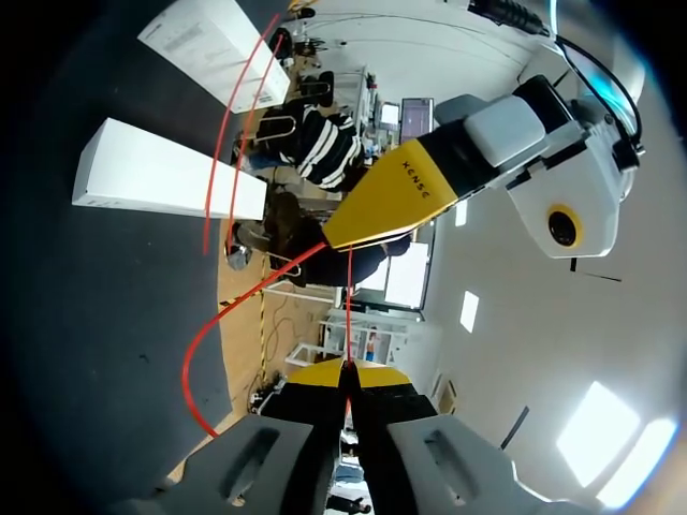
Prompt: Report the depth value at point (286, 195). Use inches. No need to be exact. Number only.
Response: 59

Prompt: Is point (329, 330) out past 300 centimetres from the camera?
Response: yes

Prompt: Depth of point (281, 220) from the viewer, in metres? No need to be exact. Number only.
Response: 1.41

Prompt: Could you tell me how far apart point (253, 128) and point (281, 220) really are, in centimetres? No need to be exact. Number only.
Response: 68

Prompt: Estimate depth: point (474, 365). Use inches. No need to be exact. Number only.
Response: 102

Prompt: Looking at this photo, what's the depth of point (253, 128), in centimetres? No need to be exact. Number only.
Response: 122

